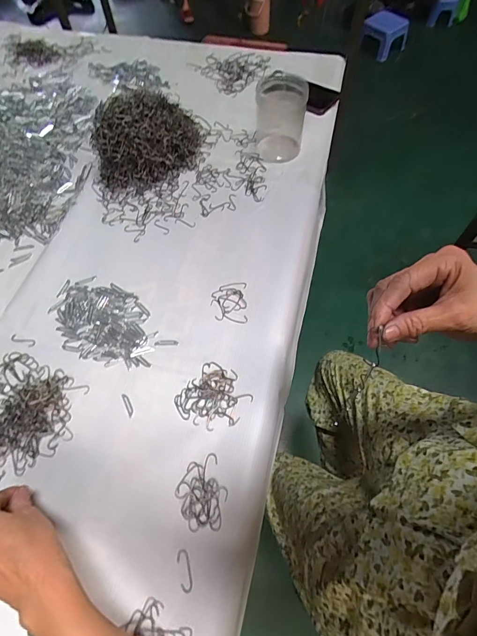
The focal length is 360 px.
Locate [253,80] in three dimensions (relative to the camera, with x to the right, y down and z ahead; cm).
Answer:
(3.3, -53.3, 80.9)

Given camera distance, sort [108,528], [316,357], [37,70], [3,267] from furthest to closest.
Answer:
[316,357], [37,70], [3,267], [108,528]

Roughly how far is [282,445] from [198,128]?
3.151 feet

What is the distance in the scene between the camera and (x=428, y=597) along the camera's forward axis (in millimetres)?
315

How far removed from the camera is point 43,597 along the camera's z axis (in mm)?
285

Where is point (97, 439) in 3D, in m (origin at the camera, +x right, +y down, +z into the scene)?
(-0.175, 0.151, 0.448)

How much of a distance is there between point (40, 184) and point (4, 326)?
28.3 centimetres

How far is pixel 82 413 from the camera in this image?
46.5cm

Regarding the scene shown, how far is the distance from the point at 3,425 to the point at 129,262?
0.283 meters

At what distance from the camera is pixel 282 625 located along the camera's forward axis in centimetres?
94.8

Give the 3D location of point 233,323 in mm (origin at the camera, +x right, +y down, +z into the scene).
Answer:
(-8, 8, 519)

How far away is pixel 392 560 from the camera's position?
36.1 cm

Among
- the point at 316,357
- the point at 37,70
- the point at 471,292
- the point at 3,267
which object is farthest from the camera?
the point at 316,357

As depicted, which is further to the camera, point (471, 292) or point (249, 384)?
point (249, 384)

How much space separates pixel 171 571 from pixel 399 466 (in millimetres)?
286

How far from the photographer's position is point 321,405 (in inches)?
30.93

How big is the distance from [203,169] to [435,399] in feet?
1.843

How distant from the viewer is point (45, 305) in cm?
54.5

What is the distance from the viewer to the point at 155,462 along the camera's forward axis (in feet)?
1.420

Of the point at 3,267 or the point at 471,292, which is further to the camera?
the point at 3,267

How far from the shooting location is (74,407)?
469 millimetres

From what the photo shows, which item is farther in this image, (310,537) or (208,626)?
(310,537)

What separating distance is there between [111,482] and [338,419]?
504 millimetres
